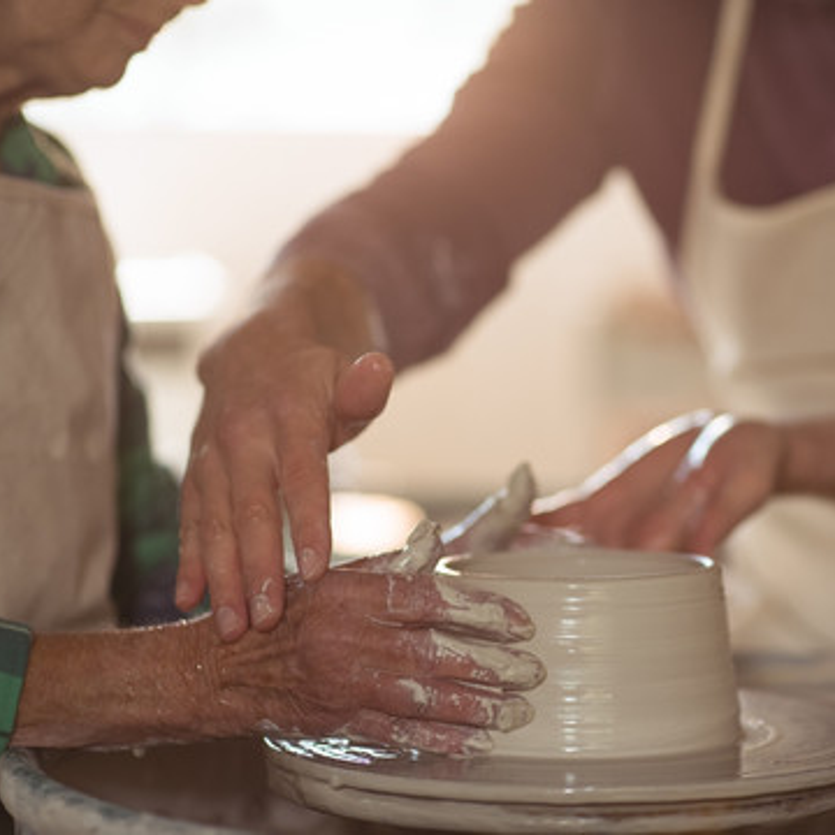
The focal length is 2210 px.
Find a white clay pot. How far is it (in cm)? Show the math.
Position in the image: (618, 650)
Edges: (446, 557), (738, 734)
Apparent span = sqrt((738 - 446)^2 + (734 - 557)^2) = 341 px
Actual span ≈ 20.0 cm
Distance from the camera = focal length * actual span / apparent span = 2210 * 20.0 / 341 = 129.6 cm
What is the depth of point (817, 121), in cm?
192.5
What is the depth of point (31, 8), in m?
1.286
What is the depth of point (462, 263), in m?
1.788
